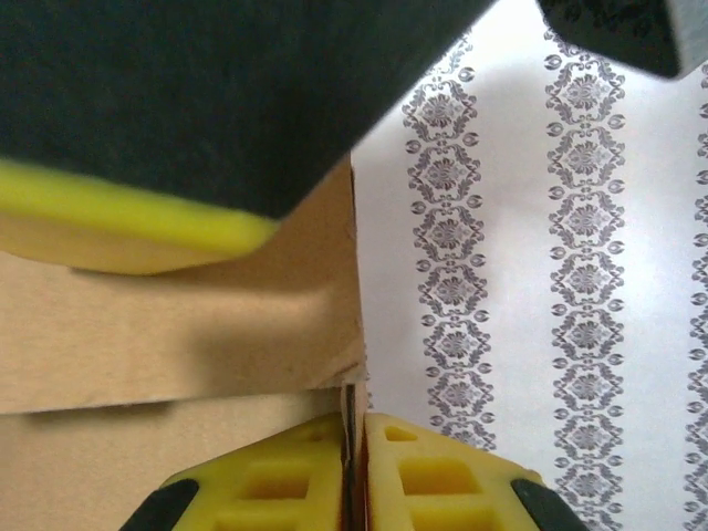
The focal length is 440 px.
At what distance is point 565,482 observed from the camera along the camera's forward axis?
19.13 inches

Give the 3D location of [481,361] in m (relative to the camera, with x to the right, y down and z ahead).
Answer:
(0.137, 0.098, 0.466)

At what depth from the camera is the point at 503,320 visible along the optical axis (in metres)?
0.455

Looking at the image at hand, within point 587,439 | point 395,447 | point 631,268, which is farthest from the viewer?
point 587,439

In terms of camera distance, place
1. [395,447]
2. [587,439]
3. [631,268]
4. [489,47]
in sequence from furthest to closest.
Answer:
[587,439]
[631,268]
[489,47]
[395,447]

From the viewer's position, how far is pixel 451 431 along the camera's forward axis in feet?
1.598

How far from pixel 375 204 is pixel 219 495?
39.5 cm

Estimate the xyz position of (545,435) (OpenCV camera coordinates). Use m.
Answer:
(0.212, 0.182, 0.477)

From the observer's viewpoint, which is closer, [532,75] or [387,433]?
[387,433]

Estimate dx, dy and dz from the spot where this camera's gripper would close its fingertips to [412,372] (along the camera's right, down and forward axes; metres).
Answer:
(0.063, 0.076, 0.383)

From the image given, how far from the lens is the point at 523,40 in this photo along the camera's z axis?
397 mm

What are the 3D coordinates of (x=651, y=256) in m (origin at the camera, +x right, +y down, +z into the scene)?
(0.294, -0.014, 0.427)

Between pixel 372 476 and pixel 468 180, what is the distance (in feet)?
1.303

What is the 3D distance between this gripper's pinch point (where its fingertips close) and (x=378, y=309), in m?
0.372

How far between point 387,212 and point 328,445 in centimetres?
38.0

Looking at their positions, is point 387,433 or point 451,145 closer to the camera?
point 387,433

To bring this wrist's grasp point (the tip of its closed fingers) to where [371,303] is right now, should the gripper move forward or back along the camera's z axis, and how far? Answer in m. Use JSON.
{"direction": "forward", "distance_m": 0.371}

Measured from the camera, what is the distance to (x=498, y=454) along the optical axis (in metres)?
0.487

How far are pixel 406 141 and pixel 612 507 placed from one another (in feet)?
1.527

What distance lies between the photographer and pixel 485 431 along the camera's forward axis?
48.3 cm

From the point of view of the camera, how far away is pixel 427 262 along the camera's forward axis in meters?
0.449

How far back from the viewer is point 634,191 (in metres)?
0.416

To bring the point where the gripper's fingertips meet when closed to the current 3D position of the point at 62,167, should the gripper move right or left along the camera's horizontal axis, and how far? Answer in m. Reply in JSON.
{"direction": "left", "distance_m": 0.020}

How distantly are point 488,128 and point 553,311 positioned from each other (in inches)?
7.75

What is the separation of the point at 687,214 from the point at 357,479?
0.479 m

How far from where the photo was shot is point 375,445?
7.4 centimetres

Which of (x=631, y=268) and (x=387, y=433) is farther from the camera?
(x=631, y=268)
